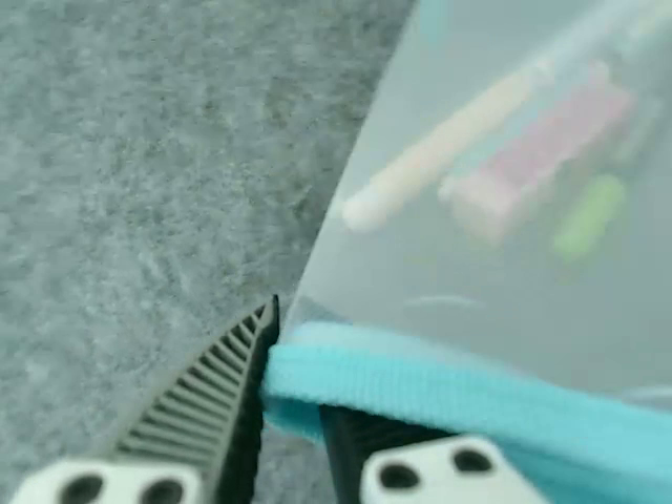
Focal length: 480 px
camera to pixel 249,330 longer than camera to pixel 309,74? (yes/no)
no
Estimate how far from the lens the pale pen at 450,142 is. Use mm. A rough figure will do. Tell me briefly.
Depth: 157 mm.
In this image, is pixel 616,149 over 94 mm away from the camera? (yes/no)
yes
Depth reading at pixel 366,186? Use mm. A rough figure will do. Tell me briefly.
The depth is 157 mm.
Checking: how far is pixel 48,353 from my camera right now? Use mm. A rough figure will do. Tell me briefly.
It's about 166 mm away.
Estimate how far from the lens pixel 397,308 is. Use mm. A rough figure will do. Tell me briefly.
The camera is 150 mm from pixel 397,308.
What's the distance between pixel 249,330 and pixel 366,186? Use mm. A rough figure will do. Tell me briefly.
Just about 69 mm.
